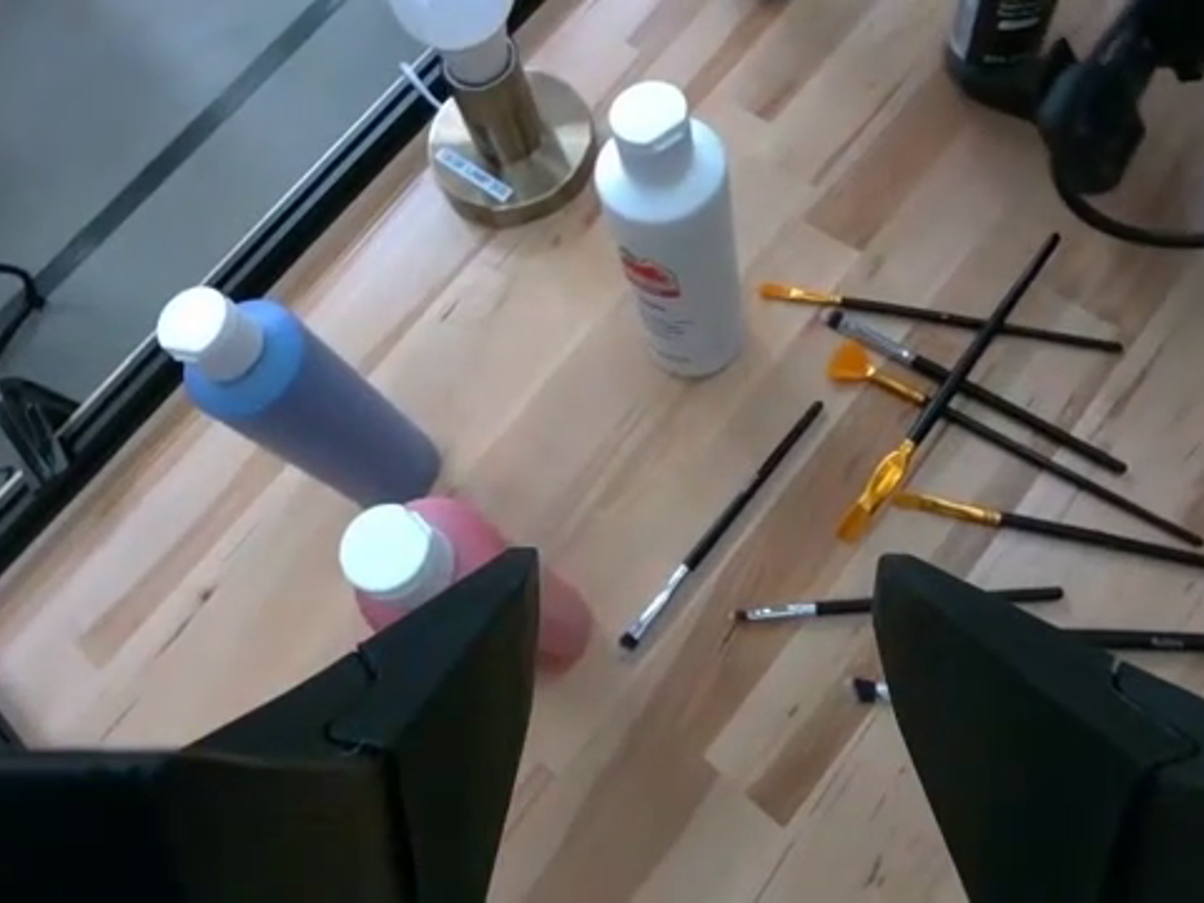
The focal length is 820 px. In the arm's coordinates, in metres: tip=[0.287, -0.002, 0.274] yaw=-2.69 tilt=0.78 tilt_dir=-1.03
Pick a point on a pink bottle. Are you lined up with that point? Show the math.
Pink bottle: at (420, 543)
Where the gripper would land if lowered straight down: (713, 758)
Gap right in the picture ≈ -0.082 m
Gap up in the picture ≈ 0.047 m
Picture right, in the arm's axes = (cos(yaw), sin(yaw)) = (cos(-2.69), sin(-2.69)) = (-0.900, -0.436)
Picture up, in the arm's axes = (-sin(yaw), cos(yaw)) = (0.436, -0.900)
Move = gap right × picture right + gap up × picture up = -0.082 × (-0.900, -0.436) + 0.047 × (0.436, -0.900) = (0.094, -0.007) m
Goal = tip + move = (0.287, -0.002) + (0.094, -0.007) = (0.381, -0.009) m
Length of the move = √(0.094² + (-0.007)²) = 0.094 m
Lined up (within 0.02 m)? 0.094 ≥ 0.02, so no
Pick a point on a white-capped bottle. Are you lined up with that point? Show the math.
White-capped bottle: at (660, 164)
Where the gripper would land if lowered straight down: (713, 758)
Gap right in the picture ≈ -0.008 m
Gap up in the picture ≈ 0.181 m
Picture right, in the arm's axes = (cos(yaw), sin(yaw)) = (cos(-2.69), sin(-2.69)) = (-0.900, -0.436)
Picture up, in the arm's axes = (-sin(yaw), cos(yaw)) = (0.436, -0.900)
Move = gap right × picture right + gap up × picture up = -0.008 × (-0.900, -0.436) + 0.181 × (0.436, -0.900) = (0.086, -0.159) m
Goal = tip + move = (0.287, -0.002) + (0.086, -0.159) = (0.373, -0.161) m
Length of the move = √(0.086² + (-0.159)²) = 0.181 m
Lined up (within 0.02 m)? 0.181 ≥ 0.02, so no
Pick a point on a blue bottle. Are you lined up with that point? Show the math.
Blue bottle: at (269, 385)
Where the gripper would land if lowered straight down: (713, 758)
Gap right in the picture ≈ -0.156 m
Gap up in the picture ≈ 0.121 m
Picture right, in the arm's axes = (cos(yaw), sin(yaw)) = (cos(-2.69), sin(-2.69)) = (-0.900, -0.436)
Picture up, in the arm's axes = (-sin(yaw), cos(yaw)) = (0.436, -0.900)
Move = gap right × picture right + gap up × picture up = -0.156 × (-0.900, -0.436) + 0.121 × (0.436, -0.900) = (0.193, -0.041) m
Goal = tip + move = (0.287, -0.002) + (0.193, -0.041) = (0.480, -0.043) m
Length of the move = √(0.193² + (-0.041)²) = 0.197 m
Lined up (within 0.02 m)? 0.197 ≥ 0.02, so no
